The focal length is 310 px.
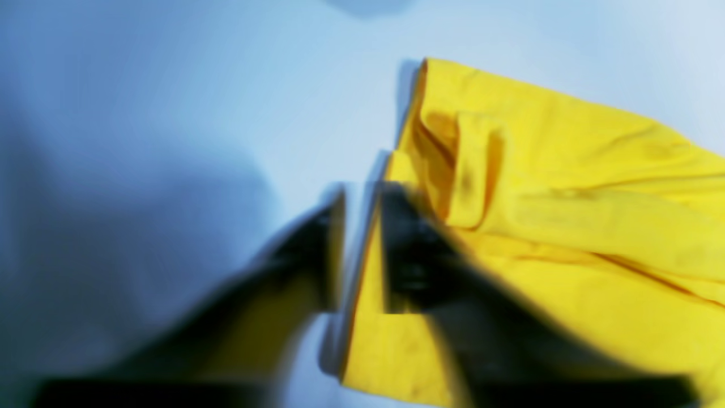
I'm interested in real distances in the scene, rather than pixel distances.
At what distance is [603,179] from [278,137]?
20.9 cm

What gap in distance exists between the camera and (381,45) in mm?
228

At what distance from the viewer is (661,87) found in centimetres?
23.5

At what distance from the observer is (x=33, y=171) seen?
0.19 meters

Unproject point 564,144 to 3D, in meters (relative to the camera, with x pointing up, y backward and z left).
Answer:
(0.040, -0.193, -0.124)

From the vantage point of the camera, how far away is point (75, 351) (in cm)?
16.3

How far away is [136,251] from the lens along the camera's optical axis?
0.18 m

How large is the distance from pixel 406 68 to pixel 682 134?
0.692 feet

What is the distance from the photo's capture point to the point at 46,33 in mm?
215

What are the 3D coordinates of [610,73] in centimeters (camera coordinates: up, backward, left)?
(10.3, -23.4, -18.7)

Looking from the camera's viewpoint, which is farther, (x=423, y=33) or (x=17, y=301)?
(x=423, y=33)

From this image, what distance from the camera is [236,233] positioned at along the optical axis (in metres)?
0.19

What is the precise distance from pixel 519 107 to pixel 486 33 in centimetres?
8.2

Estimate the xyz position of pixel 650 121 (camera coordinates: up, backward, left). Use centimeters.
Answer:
(5.8, -20.7, -19.2)

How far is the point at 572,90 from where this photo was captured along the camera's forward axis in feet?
0.75

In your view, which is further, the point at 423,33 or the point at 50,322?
the point at 423,33

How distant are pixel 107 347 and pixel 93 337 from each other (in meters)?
0.01

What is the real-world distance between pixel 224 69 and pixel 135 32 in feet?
0.24

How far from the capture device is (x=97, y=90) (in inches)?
8.09

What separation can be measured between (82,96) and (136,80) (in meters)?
0.04
